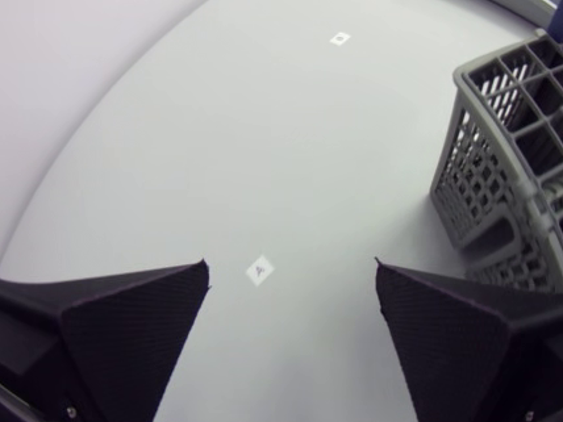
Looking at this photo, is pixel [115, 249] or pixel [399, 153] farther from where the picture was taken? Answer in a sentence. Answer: Of pixel [115, 249] and pixel [399, 153], the more remote from the camera is pixel [115, 249].
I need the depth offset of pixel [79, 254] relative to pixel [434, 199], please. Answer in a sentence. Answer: Behind pixel [434, 199], at a greater camera distance, sits pixel [79, 254], by 10.6 cm.
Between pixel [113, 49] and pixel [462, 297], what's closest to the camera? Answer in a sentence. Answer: For pixel [113, 49] versus pixel [462, 297], closer to the camera is pixel [462, 297].
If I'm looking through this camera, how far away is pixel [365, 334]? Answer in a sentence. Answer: As far as I can tell, pixel [365, 334] is 18.0 cm from the camera.
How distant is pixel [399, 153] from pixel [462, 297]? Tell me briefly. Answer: From pixel [462, 297] to pixel [399, 153] it is 17.8 cm.
